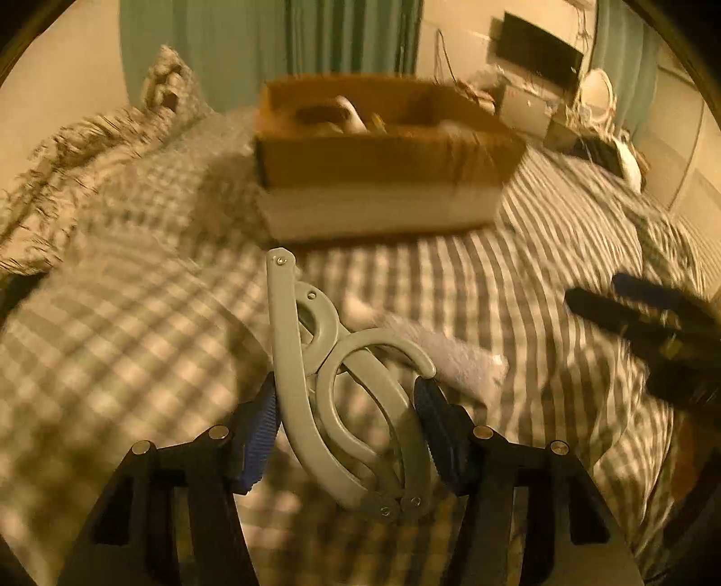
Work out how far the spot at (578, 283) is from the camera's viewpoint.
Roughly 7.9 in.

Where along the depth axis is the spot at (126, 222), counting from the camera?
Roughly 7.3 in.

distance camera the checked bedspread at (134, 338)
Roughly 4.0 in.

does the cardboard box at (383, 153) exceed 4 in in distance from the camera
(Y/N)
Y.

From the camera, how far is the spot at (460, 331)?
Roughly 7.4 in.

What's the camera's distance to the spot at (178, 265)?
Roughly 6.3 in.

